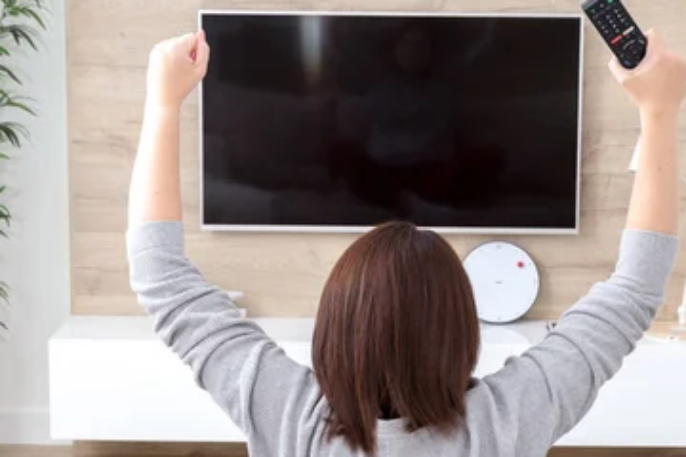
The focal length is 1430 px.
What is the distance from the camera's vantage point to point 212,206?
4614 millimetres

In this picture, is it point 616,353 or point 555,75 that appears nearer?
point 616,353

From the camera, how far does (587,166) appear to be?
15.0 ft

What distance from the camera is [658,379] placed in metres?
4.34

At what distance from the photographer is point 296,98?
4.54 metres

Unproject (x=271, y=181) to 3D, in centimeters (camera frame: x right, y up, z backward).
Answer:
(-23, 15, -459)

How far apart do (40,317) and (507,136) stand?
1.66 metres

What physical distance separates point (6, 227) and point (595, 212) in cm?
193

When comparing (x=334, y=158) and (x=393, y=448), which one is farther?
(x=334, y=158)

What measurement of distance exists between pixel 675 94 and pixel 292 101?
2.72 m

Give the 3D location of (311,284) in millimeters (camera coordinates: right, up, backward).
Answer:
(-103, -184, -4677)

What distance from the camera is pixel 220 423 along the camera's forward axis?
14.4ft

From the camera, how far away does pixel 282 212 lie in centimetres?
461

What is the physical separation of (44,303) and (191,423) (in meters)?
0.73

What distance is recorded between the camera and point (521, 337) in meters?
4.41

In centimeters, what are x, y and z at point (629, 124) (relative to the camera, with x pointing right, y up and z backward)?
(92, 33, -457)

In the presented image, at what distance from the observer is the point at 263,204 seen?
4.60m

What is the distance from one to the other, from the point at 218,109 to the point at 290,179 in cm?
32

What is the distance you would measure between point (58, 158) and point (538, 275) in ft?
5.29

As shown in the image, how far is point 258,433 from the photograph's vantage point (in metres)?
1.86

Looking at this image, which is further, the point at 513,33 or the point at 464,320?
the point at 513,33
